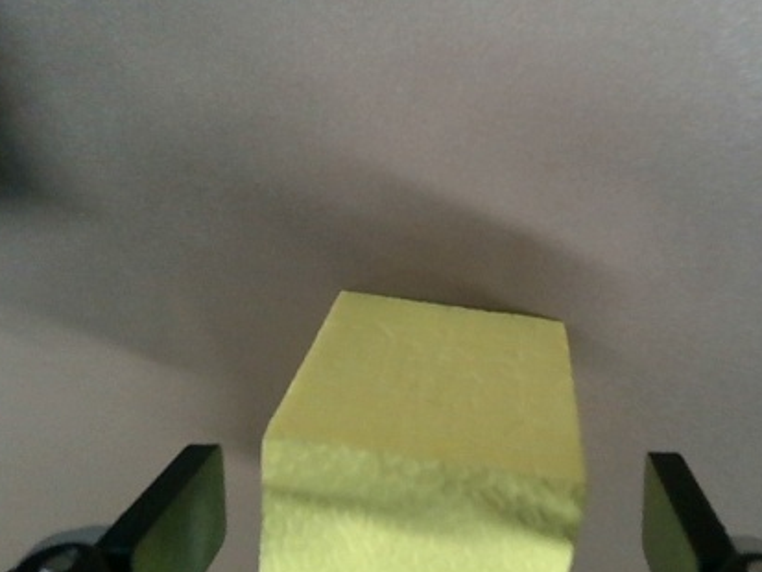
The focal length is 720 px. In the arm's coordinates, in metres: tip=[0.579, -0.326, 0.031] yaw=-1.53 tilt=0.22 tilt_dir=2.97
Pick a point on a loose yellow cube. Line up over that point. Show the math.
Loose yellow cube: pixel (428, 395)
Spot straight below the gripper: (435, 488)
Offset right in the image: about 0.000 m
Offset up in the image: about 0.029 m
Image right, in the arm's axes = (cos(yaw), sin(yaw)) = (cos(-1.53), sin(-1.53)) = (0.041, -0.999)
Image up, in the arm's axes = (-sin(yaw), cos(yaw)) = (0.999, 0.041)
Move = offset right * image right + offset up * image up = 0.000 * (0.041, -0.999) + 0.029 * (0.999, 0.041) = (0.029, 0.001) m
Goal = tip + move = (0.579, -0.326) + (0.029, 0.001) = (0.608, -0.325) m
Length of the move = sqrt(0.029^2 + 0.001^2) = 0.029 m
Lined up before the move (within 0.02 m)? 0.029 >= 0.02, so no
